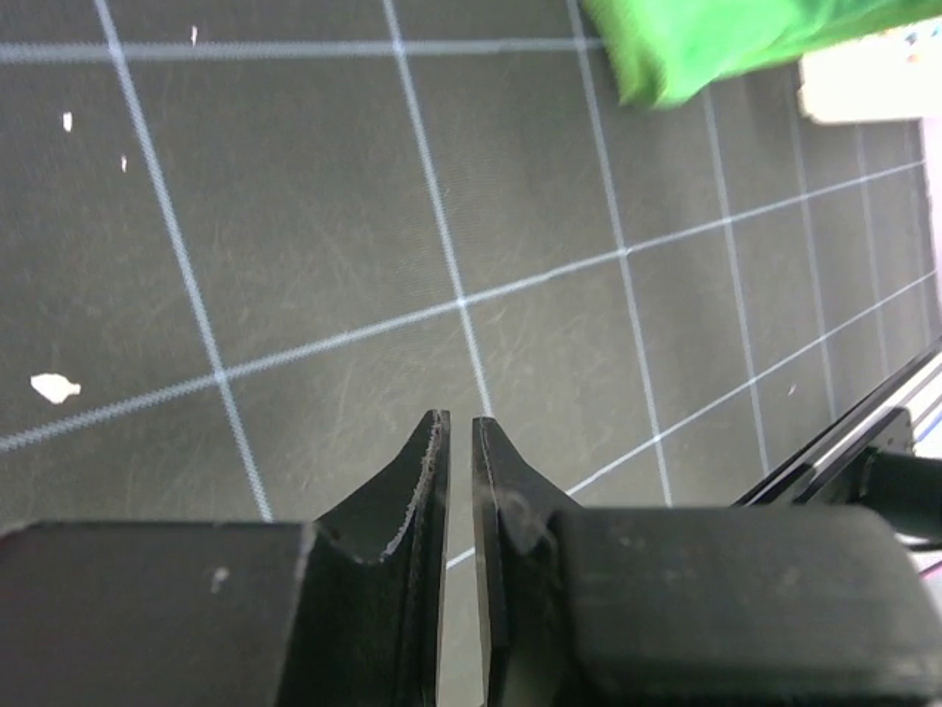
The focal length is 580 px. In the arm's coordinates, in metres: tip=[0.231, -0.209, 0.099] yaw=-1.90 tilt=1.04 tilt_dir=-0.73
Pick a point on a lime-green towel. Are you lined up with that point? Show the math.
Lime-green towel: pixel (668, 47)
Where the gripper would land if lowered straight down: (333, 412)
Error right in the image: about 0.163 m
Error up in the image: about 0.181 m
Image right, in the arm's axes = (cos(yaw), sin(yaw)) = (cos(-1.90), sin(-1.90)) = (-0.323, -0.946)
Image up, in the arm's axes = (-sin(yaw), cos(yaw)) = (0.946, -0.323)
Move = error right * image right + error up * image up = 0.163 * (-0.323, -0.946) + 0.181 * (0.946, -0.323) = (0.119, -0.213) m
New position = tip + move = (0.231, -0.209) + (0.119, -0.213) = (0.350, -0.422) m
Distance to move = sqrt(0.119^2 + (-0.213)^2) = 0.244 m
Lined up (within 0.02 m)? 0.244 >= 0.02, so no
